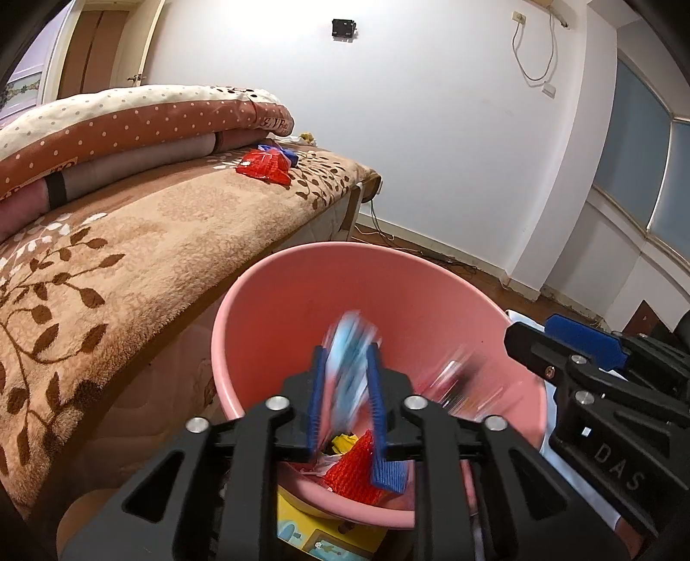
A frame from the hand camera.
Report the depth value at the point at (x=237, y=365). In m, please. Digits only. Answer: 0.13
The point at (x=298, y=276) — depth (m)? Digits only. Answer: 0.21
If I'm looking through this camera, how far away is the point at (x=194, y=176) (m)? Digits only. Answer: 0.33
How much more distant than the point at (x=365, y=78) is the point at (x=492, y=216) (m)? Digits only. Answer: 0.22
At what distance from the camera does the point at (x=394, y=124) appear (m)? Digits only. Answer: 1.34
depth from camera for the point at (x=448, y=206)
In m, please. Digits only. Answer: 1.50
